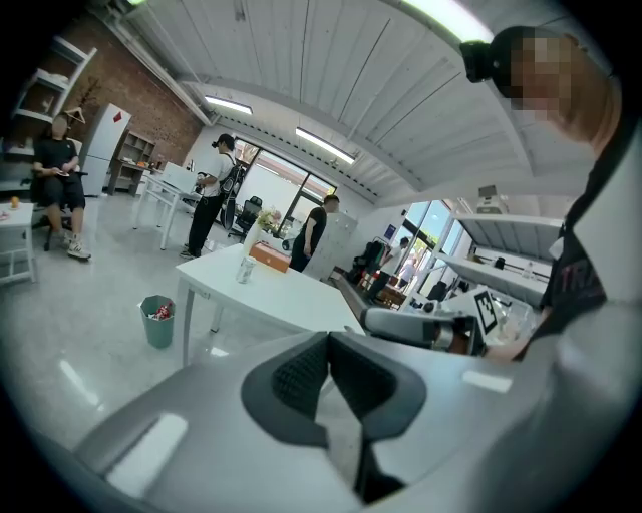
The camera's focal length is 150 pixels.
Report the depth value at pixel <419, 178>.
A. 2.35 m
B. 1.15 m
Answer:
A
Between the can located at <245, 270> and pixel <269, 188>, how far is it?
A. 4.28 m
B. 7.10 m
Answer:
A
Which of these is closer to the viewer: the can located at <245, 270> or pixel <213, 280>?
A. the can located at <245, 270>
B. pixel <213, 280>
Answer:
B
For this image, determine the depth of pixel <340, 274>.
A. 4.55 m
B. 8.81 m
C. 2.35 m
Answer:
A
